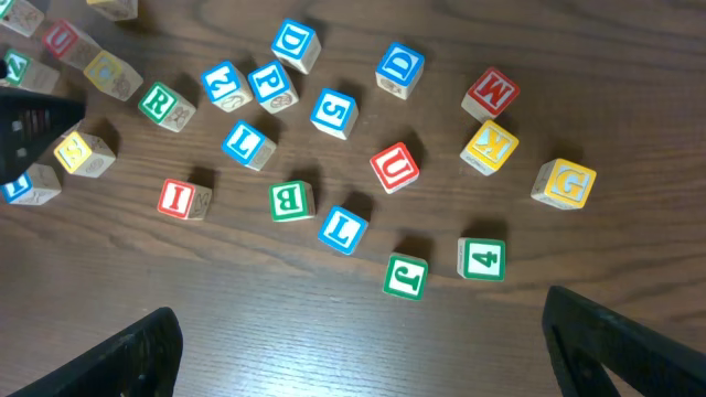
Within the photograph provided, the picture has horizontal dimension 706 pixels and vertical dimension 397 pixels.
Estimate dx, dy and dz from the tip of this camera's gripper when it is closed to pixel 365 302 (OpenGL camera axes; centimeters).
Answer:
(1.4, -5.7, -21.6)

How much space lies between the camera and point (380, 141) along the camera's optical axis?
321mm

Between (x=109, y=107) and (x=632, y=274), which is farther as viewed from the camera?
(x=109, y=107)

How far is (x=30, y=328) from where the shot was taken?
35.3 cm

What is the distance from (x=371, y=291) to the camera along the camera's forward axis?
1.021 ft

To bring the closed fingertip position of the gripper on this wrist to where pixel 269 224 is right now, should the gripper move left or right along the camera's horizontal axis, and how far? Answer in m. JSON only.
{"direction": "left", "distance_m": 0.073}

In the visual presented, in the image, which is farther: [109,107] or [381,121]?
[109,107]

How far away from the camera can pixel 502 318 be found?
0.295 metres

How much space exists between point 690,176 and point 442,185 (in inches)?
7.66

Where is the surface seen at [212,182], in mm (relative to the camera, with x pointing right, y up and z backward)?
(-130, 13, -339)

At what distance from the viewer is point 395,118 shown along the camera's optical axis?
12.63 inches

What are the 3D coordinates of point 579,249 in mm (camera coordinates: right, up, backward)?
(189, -44, -291)

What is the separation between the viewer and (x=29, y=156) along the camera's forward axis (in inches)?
10.22

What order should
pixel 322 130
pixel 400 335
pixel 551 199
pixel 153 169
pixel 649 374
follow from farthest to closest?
pixel 153 169 > pixel 322 130 > pixel 400 335 > pixel 551 199 > pixel 649 374

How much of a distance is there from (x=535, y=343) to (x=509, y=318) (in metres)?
0.028

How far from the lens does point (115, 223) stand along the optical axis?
34.9 cm

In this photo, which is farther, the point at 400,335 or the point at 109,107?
the point at 109,107

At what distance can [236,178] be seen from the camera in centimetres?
33.6

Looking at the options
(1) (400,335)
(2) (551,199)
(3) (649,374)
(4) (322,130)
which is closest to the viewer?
(3) (649,374)

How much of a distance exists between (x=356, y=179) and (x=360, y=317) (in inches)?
4.75

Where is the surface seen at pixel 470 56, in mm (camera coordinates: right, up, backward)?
(107, 124, -317)

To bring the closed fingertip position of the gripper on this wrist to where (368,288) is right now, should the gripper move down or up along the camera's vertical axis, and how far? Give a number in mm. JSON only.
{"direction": "down", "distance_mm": 45}

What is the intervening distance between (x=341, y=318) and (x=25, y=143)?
27.4 centimetres

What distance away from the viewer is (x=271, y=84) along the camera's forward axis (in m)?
0.307

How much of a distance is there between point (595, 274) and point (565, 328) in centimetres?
25.3

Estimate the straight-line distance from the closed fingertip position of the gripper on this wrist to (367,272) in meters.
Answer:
0.221

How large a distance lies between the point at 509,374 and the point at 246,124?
302mm
